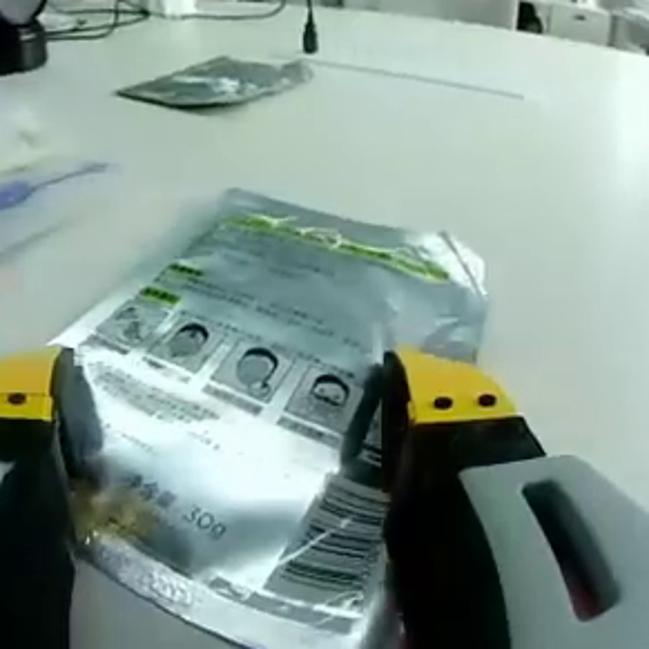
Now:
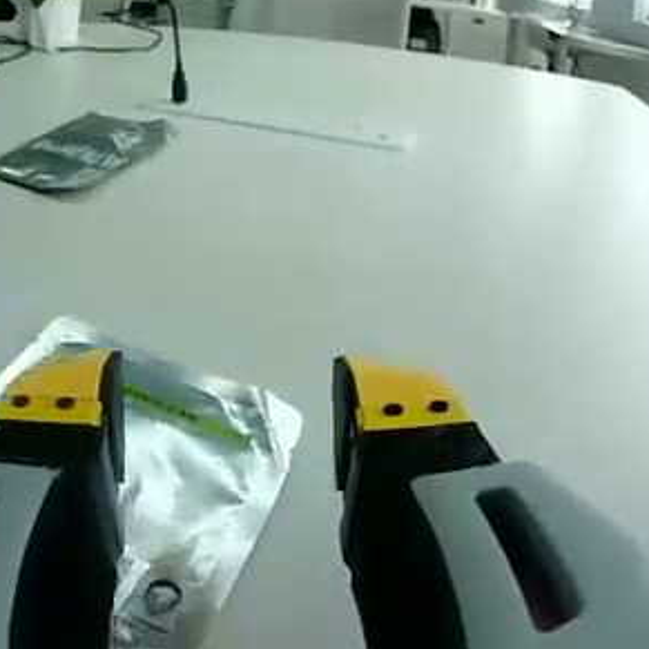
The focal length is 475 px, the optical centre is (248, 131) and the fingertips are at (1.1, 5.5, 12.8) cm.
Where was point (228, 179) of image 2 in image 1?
[366, 107]
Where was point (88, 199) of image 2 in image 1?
[230, 116]
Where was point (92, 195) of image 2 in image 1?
[235, 113]
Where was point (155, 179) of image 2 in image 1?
[293, 105]
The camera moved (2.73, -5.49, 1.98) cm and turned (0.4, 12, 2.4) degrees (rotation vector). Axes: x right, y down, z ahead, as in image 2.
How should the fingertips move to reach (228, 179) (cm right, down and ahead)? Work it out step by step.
Match in image 1: (366, 107)
Lens distortion: small
Corrected for the turn = (366, 107) rotated by (-0.4, -12, -2.4) degrees = (263, 108)
Shift in y = 108 - 179 = -71 px
Pixels from centre = 108 - 131 = -23 px
Depth = (focal length * move down - pixels from centre * move ahead) / shift = (475 * (-5.49) - (-23) * 1.98) / (-71) = (-2607.75 - (-45.54)) / (-71) = -2562.21 / (-71) = 36.1 cm
Right of the camera = (x - centre x) * depth / focal length = (228 - 248) * 36.1 / 475 = -1.5 cm
Down from the camera = (y - centre y) * depth / focal length = (179 - 131) * 36.1 / 475 = 3.6 cm
From the fingertips = (right, down, depth) - fingertips = (-1.5, 3.6, 36.1) - (1.1, 5.5, 12.8) = (-2.6, -1.9, 23.3) cm
Between the fingers? no
